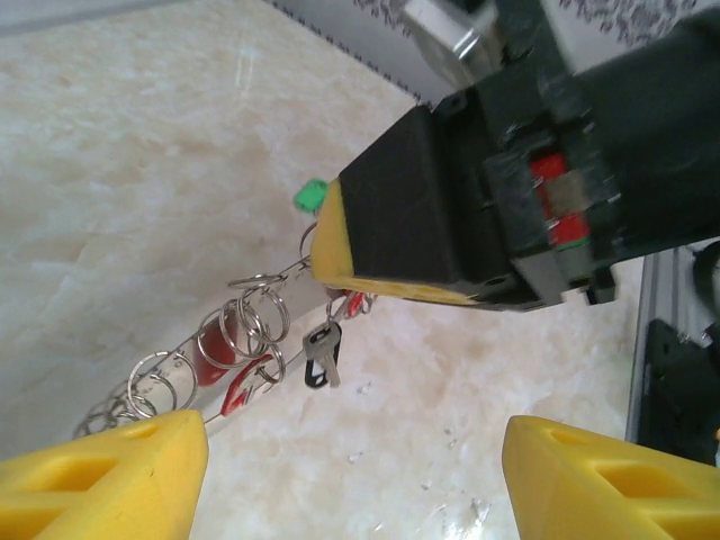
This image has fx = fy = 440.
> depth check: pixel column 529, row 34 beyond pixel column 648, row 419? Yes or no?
No.
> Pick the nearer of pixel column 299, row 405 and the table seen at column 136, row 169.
Pixel column 299, row 405.
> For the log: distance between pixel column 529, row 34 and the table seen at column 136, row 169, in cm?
37 centimeters.
